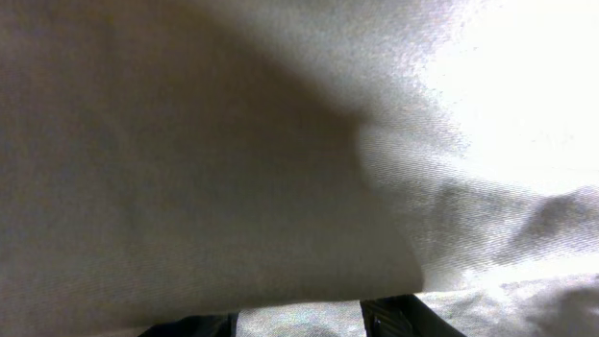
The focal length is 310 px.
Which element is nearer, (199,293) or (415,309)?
(415,309)

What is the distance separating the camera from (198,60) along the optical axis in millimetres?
79

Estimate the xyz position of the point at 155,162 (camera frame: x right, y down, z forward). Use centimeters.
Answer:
(-3.8, -0.2, 8.3)

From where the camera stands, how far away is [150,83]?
0.079 m

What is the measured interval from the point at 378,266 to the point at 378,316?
0.84 inches

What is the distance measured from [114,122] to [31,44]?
24 millimetres

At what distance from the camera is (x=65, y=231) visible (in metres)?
0.079

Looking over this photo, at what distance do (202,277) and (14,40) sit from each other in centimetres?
7.3

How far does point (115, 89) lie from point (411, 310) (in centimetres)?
8.6

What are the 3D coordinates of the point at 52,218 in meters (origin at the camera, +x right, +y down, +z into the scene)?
(-0.062, 0.013, 0.078)

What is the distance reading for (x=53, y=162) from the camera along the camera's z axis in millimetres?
77

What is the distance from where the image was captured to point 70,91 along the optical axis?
3.01 inches

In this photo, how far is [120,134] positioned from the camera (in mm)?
80

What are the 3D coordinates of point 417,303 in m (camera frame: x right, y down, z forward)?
(0.025, 0.029, 0.066)

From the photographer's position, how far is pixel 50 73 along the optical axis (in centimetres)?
7.5

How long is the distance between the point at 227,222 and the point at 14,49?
0.211 feet

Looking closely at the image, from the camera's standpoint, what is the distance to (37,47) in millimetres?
73

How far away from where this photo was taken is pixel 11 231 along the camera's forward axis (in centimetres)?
7.5
